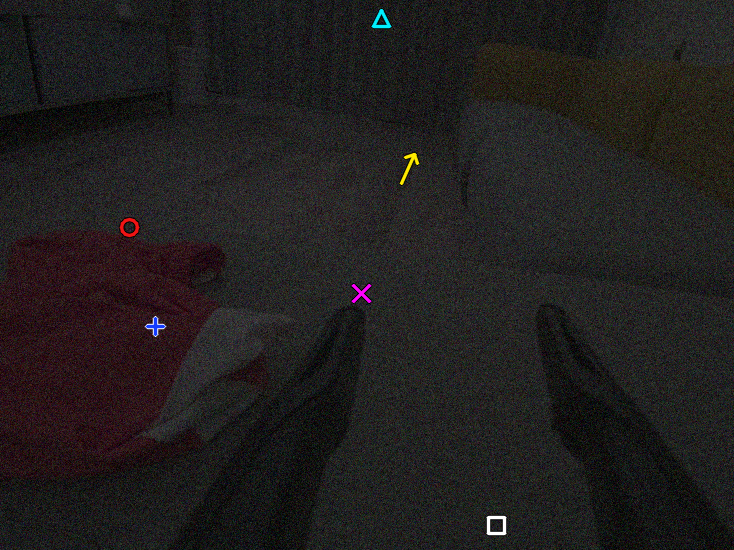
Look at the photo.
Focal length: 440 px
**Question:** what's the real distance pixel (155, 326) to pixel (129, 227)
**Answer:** 1285 millimeters

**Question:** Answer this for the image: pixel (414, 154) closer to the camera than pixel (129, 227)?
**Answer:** no

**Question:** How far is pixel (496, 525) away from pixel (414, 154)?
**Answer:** 2573 millimeters

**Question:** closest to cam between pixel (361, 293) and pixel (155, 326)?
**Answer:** pixel (155, 326)

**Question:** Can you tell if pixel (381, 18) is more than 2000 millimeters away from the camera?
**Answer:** yes

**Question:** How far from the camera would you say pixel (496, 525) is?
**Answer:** 184 millimeters

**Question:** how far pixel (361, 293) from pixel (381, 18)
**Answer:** 3592 millimeters

